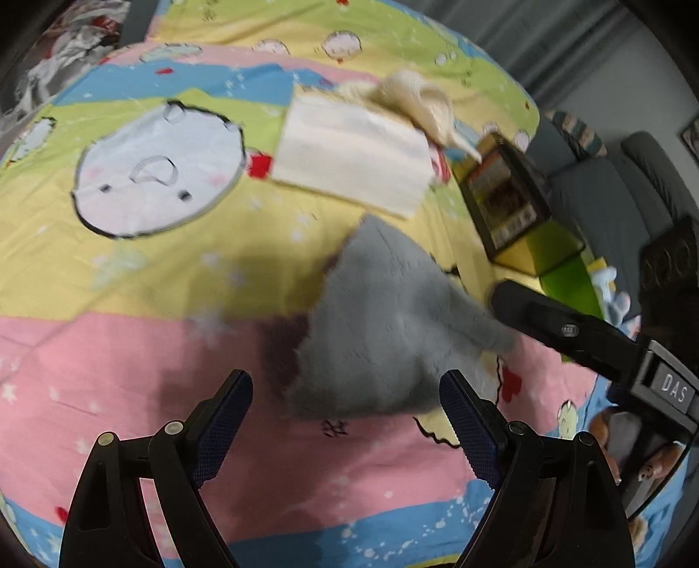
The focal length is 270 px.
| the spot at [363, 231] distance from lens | 5.8in |
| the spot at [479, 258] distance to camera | 9.9in |
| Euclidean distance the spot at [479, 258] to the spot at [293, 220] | 7.4in |
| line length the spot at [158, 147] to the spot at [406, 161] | 7.8in |
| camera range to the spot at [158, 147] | 5.9in |
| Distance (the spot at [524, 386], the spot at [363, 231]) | 8.1in |
